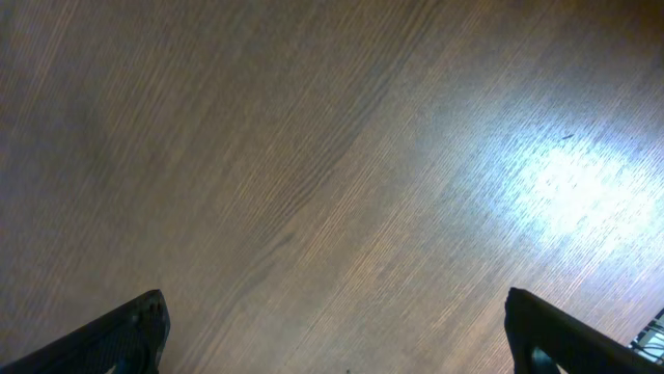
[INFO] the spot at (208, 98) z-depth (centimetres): 31.6
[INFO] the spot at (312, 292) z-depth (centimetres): 35.4
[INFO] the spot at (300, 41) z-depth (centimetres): 30.6
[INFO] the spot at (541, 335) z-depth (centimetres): 7.5
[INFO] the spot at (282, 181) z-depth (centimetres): 33.1
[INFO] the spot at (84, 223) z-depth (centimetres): 34.0
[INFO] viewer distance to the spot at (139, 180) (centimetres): 33.2
